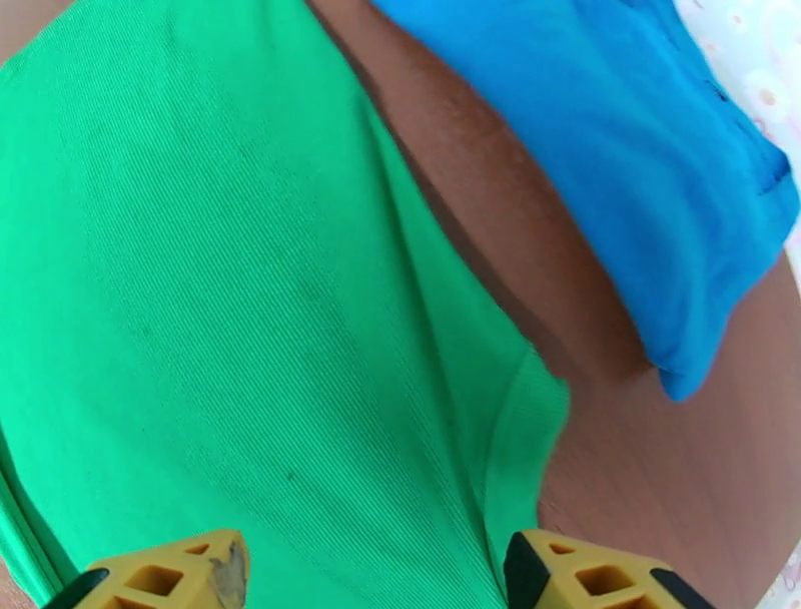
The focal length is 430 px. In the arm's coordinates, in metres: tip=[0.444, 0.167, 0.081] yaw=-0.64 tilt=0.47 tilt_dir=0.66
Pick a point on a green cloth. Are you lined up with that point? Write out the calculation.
Green cloth: at (251, 341)
Going straight down, the gripper lands at: (372, 460)
Offset right in the image ≈ -0.043 m
Offset up in the image ≈ 0.045 m
Image right, in the arm's axes = (cos(yaw), sin(yaw)) = (cos(-0.64), sin(-0.64)) = (0.802, -0.597)
Image up, in the arm's axes = (-sin(yaw), cos(yaw)) = (0.597, 0.802)
Move = offset right · image right + offset up · image up = -0.043 · (0.802, -0.597) + 0.045 · (0.597, 0.802) = (-0.008, 0.062) m
Goal = tip + move = (0.444, 0.167) + (-0.008, 0.062) = (0.436, 0.229) m
Length of the move = √((-0.008)² + 0.062²) = 0.063 m
Lined up (within 0.02 m)? 0.063 ≥ 0.02, so no
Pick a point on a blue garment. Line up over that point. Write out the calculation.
Blue garment: at (682, 199)
Going straight down, the gripper lands at: (372, 460)
Offset right in the image ≈ 0.123 m
Offset up in the image ≈ 0.101 m
Image right, in the arm's axes = (cos(yaw), sin(yaw)) = (cos(-0.64), sin(-0.64)) = (0.802, -0.597)
Image up, in the arm's axes = (-sin(yaw), cos(yaw)) = (0.597, 0.802)
Move = offset right · image right + offset up · image up = 0.123 · (0.802, -0.597) + 0.101 · (0.597, 0.802) = (0.159, 0.008) m
Goal = tip + move = (0.444, 0.167) + (0.159, 0.008) = (0.603, 0.175) m
Length of the move = √(0.159² + 0.008²) = 0.159 m
Lined up before the move (within 0.02 m)? 0.159 ≥ 0.02, so no
